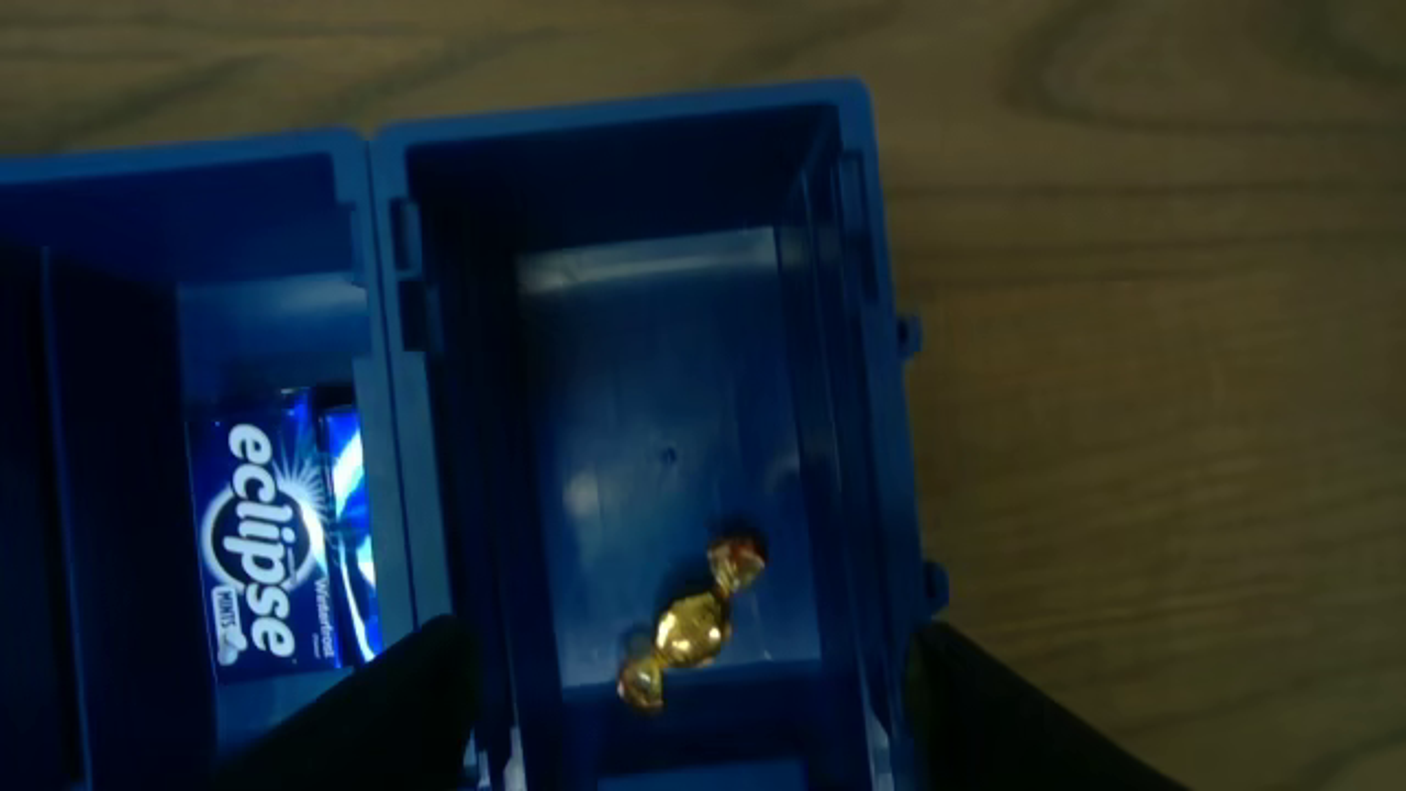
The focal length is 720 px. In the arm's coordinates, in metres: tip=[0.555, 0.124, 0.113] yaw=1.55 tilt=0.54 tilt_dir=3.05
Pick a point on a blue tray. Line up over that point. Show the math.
Blue tray: at (882, 396)
Where the gripper would land: (686, 518)
Offset right in the image ≈ 0.036 m
Offset up in the image ≈ 0.035 m
Image right, in the arm's axes = (cos(yaw), sin(yaw)) = (cos(1.55), sin(1.55)) = (0.021, 1.000)
Image up, in the arm's axes = (-sin(yaw), cos(yaw)) = (-1.000, 0.021)
Move = offset right · image right + offset up · image up = 0.036 · (0.021, 1.000) + 0.035 · (-1.000, 0.021) = (-0.034, 0.037) m
Goal = tip + move = (0.555, 0.124) + (-0.034, 0.037) = (0.521, 0.161) m
Length of the move = √((-0.034)² + 0.037²) = 0.050 m
Already lined up (within 0.02 m)? 0.050 ≥ 0.02, so no
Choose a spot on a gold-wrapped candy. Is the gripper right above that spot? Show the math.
Gold-wrapped candy: at (701, 622)
Where the gripper would land: (686, 518)
Offset right in the image ≈ 0.006 m
Offset up in the image ≈ -0.029 m
Image right, in the arm's axes = (cos(yaw), sin(yaw)) = (cos(1.55), sin(1.55)) = (0.021, 1.000)
Image up, in the arm's axes = (-sin(yaw), cos(yaw)) = (-1.000, 0.021)
Move = offset right · image right + offset up · image up = 0.006 · (0.021, 1.000) + (-0.029) · (-1.000, 0.021) = (0.029, 0.005) m
Goal = tip + move = (0.555, 0.124) + (0.029, 0.005) = (0.584, 0.129) m
Length of the move = √(0.029² + 0.005²) = 0.029 m
Lined up (within 0.02 m)? 0.029 ≥ 0.02, so no
